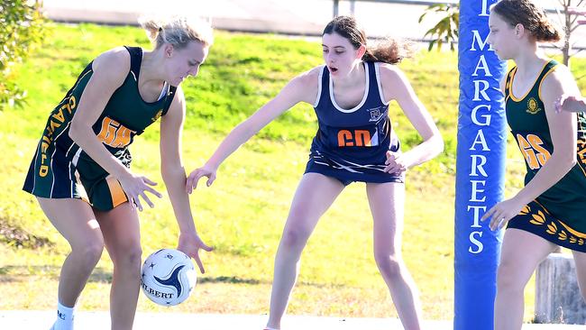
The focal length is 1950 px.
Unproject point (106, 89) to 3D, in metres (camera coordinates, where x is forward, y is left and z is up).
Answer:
(9.92, 0.95, 0.38)

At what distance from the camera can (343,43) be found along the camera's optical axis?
10.9 m

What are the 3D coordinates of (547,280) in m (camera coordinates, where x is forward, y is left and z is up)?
(15.09, -1.97, -0.90)

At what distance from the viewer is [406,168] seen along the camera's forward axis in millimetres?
10648

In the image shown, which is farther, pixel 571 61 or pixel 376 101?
pixel 571 61

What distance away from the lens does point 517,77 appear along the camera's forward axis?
9711mm

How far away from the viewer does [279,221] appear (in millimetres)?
22375

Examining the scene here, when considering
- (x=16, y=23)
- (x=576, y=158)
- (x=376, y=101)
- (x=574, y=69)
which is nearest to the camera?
(x=576, y=158)

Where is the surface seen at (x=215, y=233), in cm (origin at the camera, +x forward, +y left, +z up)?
(2131, 84, -75)

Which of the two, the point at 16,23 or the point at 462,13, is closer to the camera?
the point at 462,13

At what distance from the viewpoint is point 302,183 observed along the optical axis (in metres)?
11.5

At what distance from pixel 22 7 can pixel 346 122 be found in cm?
783

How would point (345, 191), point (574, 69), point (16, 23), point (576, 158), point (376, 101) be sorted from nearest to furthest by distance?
point (576, 158)
point (376, 101)
point (16, 23)
point (345, 191)
point (574, 69)

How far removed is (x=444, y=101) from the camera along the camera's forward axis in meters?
29.0

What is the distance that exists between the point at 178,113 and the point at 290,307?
630 centimetres

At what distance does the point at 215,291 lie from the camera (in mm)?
17844

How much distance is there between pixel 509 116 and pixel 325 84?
1.85 m

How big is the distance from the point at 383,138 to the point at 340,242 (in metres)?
10.2

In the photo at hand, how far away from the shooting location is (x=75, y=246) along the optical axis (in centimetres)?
1004

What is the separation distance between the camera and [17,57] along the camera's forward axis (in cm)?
1877

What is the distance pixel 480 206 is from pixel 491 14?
2.35 metres

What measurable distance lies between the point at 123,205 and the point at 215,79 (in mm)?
17881

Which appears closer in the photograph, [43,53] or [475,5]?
[475,5]
